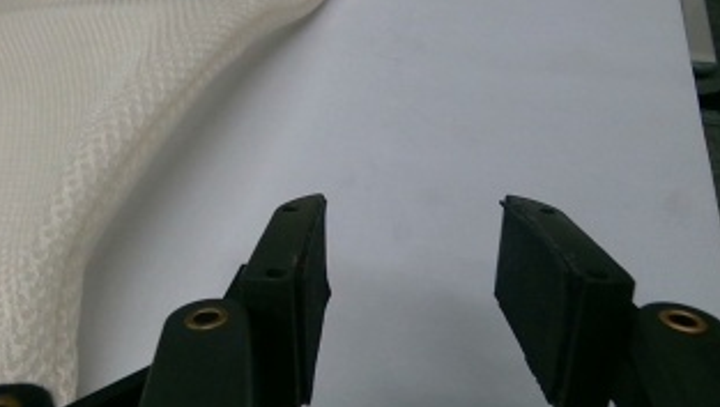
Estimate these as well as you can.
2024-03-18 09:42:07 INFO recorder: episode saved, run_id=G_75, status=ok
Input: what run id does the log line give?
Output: it's G_75
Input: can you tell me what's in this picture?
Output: an open black gripper is over a plain pale surface, with a cream-coloured textured fabric lying on the left.
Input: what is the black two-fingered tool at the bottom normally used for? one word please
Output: gripping
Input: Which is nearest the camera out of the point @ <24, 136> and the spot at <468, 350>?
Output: the spot at <468, 350>
